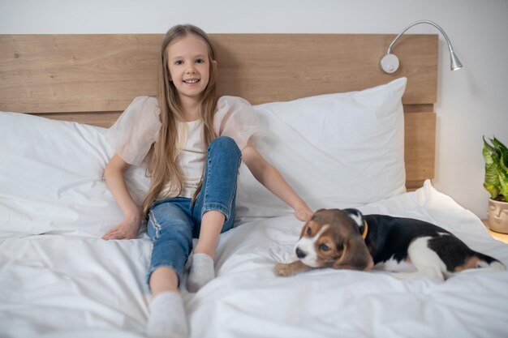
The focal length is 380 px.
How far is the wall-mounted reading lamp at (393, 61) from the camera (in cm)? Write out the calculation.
Edges: (379, 65), (460, 61)
Actual size ≈ 33.7 cm
Size in the image = √((460 - 379)² + (65 - 61)²) = 81 px
Distance = focal length · actual size / size in the image = 380 · 33.7 / 81 = 158.1 cm
